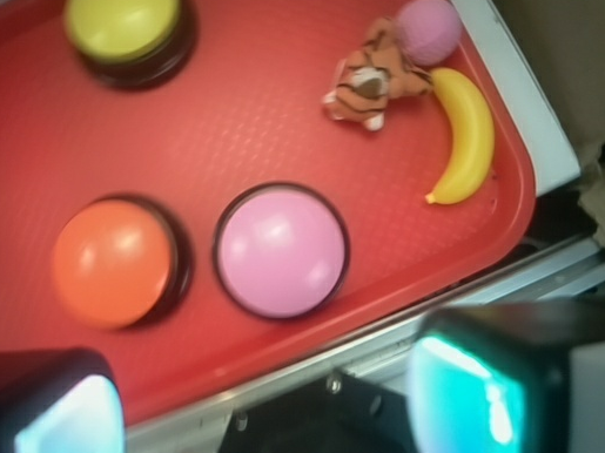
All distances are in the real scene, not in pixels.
the point at x=357, y=187 → the point at x=441, y=130 length: 69 millimetres
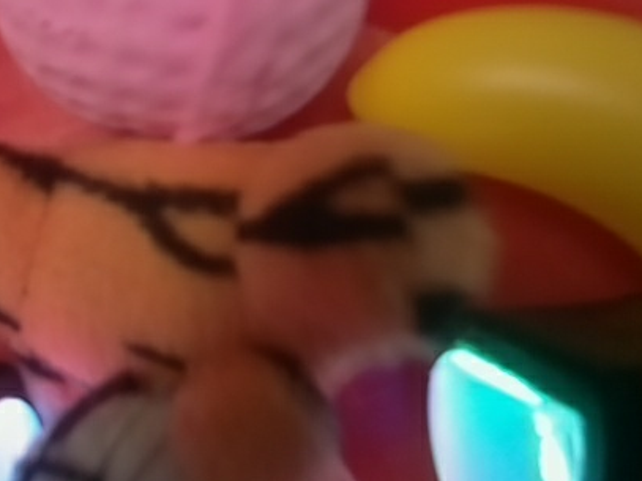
the point at x=283, y=8 → the point at x=559, y=213 length: 52 millimetres
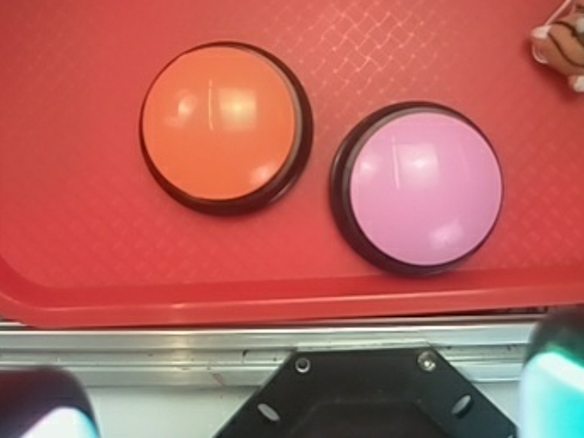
the point at x=136, y=367 → the point at x=17, y=107 length: 151 millimetres
